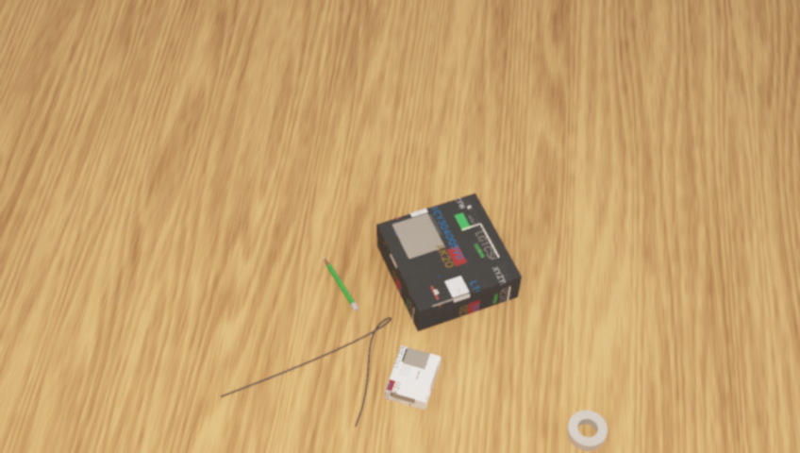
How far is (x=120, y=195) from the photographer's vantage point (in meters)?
2.059

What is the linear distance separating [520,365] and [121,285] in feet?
2.268

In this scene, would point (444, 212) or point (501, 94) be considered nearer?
point (444, 212)

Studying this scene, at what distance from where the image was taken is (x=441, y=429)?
1.796 meters

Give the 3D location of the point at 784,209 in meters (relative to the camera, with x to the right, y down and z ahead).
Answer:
(0.696, -0.030, 2.060)

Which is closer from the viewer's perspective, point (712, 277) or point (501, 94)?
point (712, 277)

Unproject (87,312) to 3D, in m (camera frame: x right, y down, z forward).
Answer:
(-0.526, 0.145, 1.914)

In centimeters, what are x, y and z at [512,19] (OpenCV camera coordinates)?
(23.2, -42.6, 233.9)

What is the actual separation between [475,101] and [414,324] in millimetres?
520

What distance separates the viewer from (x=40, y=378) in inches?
72.43

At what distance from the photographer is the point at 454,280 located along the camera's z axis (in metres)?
1.882

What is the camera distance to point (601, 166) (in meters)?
2.114

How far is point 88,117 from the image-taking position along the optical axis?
216.8cm

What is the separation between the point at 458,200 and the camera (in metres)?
1.979

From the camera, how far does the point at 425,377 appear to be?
5.968 feet

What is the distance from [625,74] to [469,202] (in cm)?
50.0

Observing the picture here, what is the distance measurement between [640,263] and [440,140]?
1.451ft

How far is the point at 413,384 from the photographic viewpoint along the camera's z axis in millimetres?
1812

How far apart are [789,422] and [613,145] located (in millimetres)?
610

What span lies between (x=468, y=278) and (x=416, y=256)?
97 millimetres

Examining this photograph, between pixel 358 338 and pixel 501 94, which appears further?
pixel 501 94
